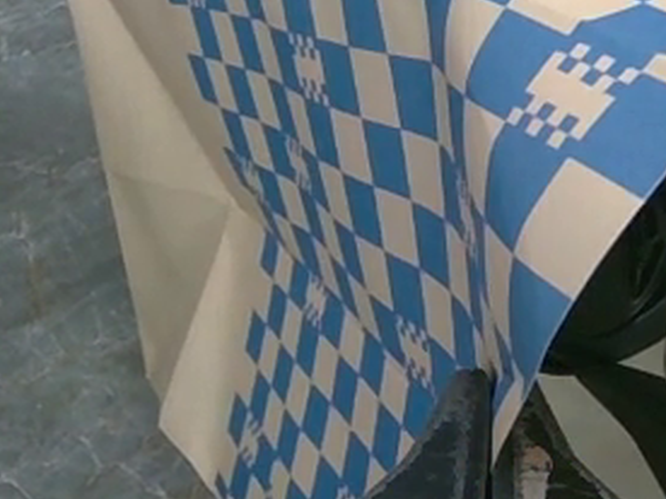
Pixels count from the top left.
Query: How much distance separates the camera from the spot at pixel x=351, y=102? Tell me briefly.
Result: Depth: 17.2 cm.
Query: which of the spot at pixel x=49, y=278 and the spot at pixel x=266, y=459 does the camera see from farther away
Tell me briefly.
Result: The spot at pixel x=49, y=278, I'd say.
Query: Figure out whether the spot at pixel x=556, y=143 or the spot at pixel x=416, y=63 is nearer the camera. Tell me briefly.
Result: Looks like the spot at pixel x=556, y=143.
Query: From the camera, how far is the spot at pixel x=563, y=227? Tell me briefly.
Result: Roughly 10.7 cm from the viewpoint.
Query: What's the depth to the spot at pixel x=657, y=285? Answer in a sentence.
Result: It's roughly 18.7 cm from the lens.
